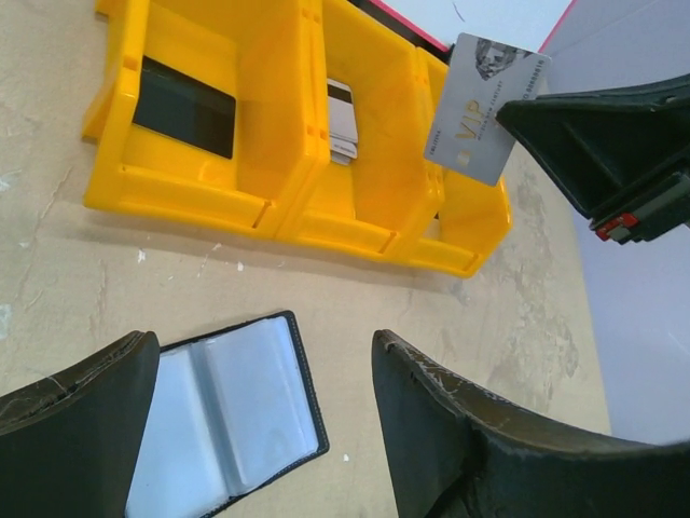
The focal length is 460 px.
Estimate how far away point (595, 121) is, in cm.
23.7
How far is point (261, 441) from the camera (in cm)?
29.3
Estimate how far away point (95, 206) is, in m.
0.244
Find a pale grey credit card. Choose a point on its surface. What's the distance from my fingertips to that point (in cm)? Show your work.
Where the fingertips would meet: at (262, 342), depth ≈ 14.8 cm
Pale grey credit card: at (486, 108), depth ≈ 27.7 cm
Forward = object depth - fingertip depth = 27.7 - 14.8 = 12.9 cm
Right of the fingertips ≈ 12.8 cm
Down from the fingertips ≈ -11.8 cm
Straight-line distance = √(forward² + right² + down²) = √(12.9² + 12.8² + (-11.8)²) = 21.7 cm
